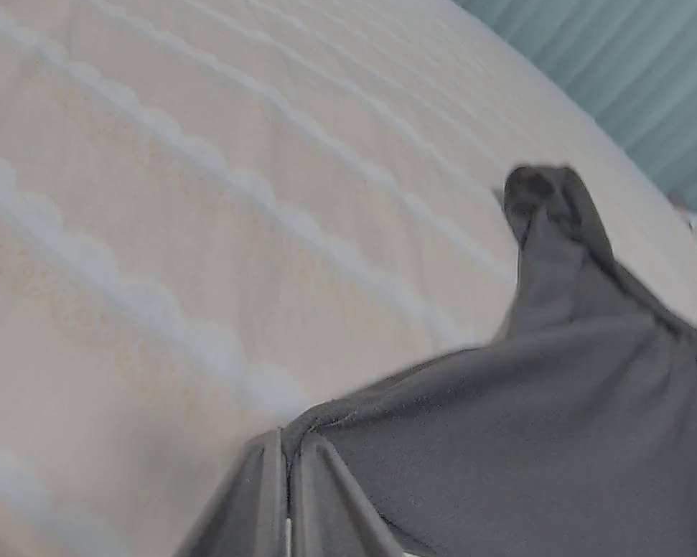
Estimate the distance from the camera to the point at x=295, y=211.
=> 17.9 centimeters
If you measured from the camera, how much farther would the point at x=493, y=263 be than the point at x=161, y=169?
=> 10.1 centimeters
So how far away from us is the point at x=252, y=72 in this picture?
=> 22.1 centimeters
Of the point at x=588, y=389 and the point at x=225, y=157, which lies nearer to the camera?
=> the point at x=225, y=157
For this image, determine the depth of the point at x=13, y=530.
=> 7.2 centimeters
Any idea how far the point at x=13, y=530 is from the point at x=252, y=72?
=> 26.8 centimeters
Between the point at x=161, y=169 and the point at x=295, y=211, what's the distance?
=> 6.7 centimeters
